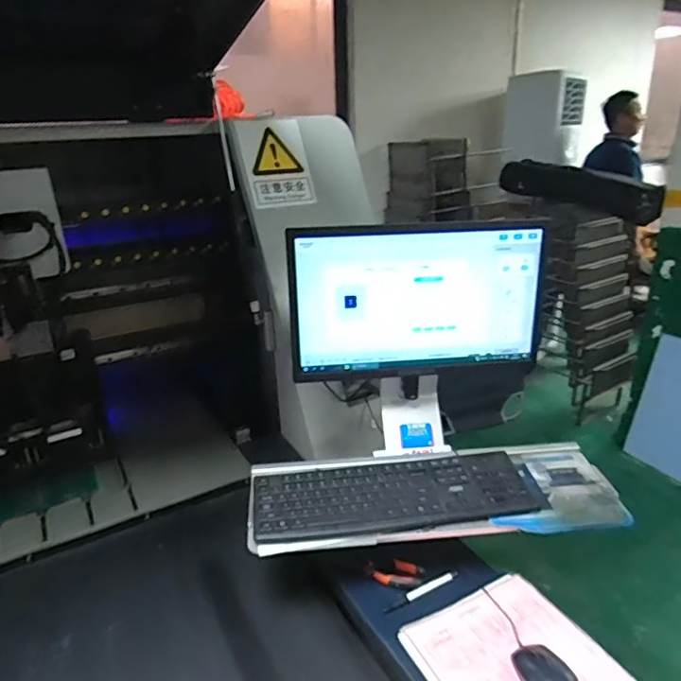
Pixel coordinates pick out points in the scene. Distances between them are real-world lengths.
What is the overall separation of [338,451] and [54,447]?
605mm

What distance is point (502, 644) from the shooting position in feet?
2.426

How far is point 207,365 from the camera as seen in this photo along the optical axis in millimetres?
1447

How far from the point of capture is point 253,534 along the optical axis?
0.805 m

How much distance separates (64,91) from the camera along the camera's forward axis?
1.160 m

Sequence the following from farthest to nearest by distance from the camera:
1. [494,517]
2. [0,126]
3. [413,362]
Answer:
[0,126] → [413,362] → [494,517]

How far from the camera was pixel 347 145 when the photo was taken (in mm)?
1279

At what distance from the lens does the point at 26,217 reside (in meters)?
1.151

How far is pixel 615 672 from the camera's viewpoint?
69.1 centimetres

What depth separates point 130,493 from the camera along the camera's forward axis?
107.4cm

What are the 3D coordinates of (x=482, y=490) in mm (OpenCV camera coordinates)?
(232, 244, 876)

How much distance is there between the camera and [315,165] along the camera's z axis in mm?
1242

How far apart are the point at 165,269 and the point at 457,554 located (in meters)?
0.969

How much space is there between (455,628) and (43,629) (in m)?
0.624

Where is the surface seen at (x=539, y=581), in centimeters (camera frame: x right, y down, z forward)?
(73.5, 88.9, 198.7)

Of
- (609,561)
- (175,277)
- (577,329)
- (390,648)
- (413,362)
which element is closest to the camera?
(390,648)

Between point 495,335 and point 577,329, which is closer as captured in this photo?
point 495,335

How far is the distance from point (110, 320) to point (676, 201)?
229.8 cm

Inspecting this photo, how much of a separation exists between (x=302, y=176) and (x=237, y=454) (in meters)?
0.643

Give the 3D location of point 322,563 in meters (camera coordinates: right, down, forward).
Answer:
(-0.030, 0.364, 0.879)

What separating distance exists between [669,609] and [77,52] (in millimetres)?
2309

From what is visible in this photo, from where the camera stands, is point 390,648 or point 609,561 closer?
point 390,648

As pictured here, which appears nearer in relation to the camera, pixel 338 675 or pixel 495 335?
pixel 338 675
